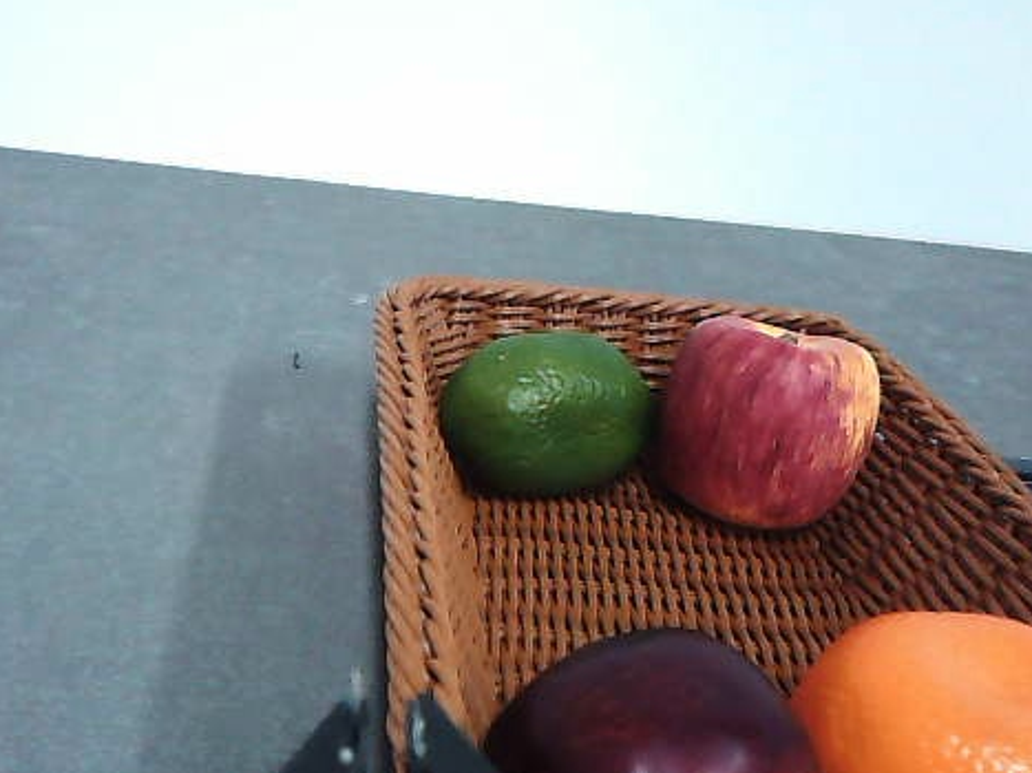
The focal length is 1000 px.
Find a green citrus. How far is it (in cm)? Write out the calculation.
Pixel: (546, 411)
Endpoints: (545, 332), (545, 493)
Size in pixels = 493 - 332 = 161 px
Real size ≈ 5.7 cm
Distance from the camera = focal length · real size / size in pixels = 1000 · 5.7 / 161 = 35.4 cm
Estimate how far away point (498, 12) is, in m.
0.654
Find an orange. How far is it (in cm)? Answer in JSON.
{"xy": [938, 714], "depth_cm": 21.2}
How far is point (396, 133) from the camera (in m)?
0.695
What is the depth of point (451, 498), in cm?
32.1
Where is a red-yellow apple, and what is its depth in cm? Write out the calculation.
Pixel: (767, 405)
Endpoints: (746, 523), (786, 331)
Size in pixels = √((786 - 746)² + (523 - 331)²) = 196 px
Real size ≈ 6.6 cm
Distance from the camera = focal length · real size / size in pixels = 1000 · 6.6 / 196 = 33.7 cm
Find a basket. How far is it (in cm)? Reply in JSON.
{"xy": [502, 586], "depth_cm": 32.1}
